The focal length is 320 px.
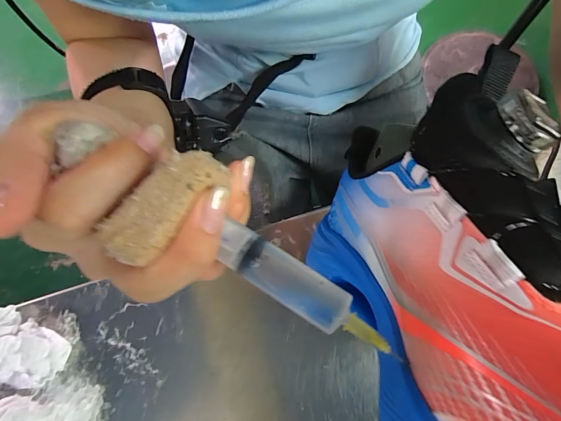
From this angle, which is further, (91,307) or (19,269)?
(19,269)

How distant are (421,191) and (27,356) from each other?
0.32m

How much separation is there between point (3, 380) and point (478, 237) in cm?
35.4

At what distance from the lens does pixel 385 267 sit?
0.14 metres

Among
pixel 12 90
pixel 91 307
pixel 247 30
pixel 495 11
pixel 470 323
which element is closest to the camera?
pixel 470 323

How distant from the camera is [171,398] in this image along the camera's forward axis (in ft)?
0.88

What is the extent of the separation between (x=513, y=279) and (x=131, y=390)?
0.29 meters

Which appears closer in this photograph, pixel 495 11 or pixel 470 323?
pixel 470 323

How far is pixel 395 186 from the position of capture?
154mm

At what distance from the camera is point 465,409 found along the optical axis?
8.3cm

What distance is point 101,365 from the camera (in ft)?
0.92

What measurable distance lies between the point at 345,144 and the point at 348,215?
242mm

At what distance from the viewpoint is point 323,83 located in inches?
14.78

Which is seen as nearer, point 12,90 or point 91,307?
point 91,307

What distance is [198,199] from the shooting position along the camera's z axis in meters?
0.11

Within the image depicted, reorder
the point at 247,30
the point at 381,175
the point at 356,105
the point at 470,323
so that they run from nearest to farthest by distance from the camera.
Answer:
the point at 470,323 → the point at 381,175 → the point at 247,30 → the point at 356,105

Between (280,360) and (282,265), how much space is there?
174mm

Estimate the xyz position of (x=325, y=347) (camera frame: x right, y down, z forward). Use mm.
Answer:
(38, 112, 260)

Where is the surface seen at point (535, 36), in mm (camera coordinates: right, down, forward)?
(893, -610, 1032)

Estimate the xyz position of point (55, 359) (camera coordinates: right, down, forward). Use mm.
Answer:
(-179, 119, 276)

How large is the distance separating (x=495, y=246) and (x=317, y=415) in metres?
0.21

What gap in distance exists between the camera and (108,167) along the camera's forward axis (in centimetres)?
11.3

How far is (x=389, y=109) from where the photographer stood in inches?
16.84
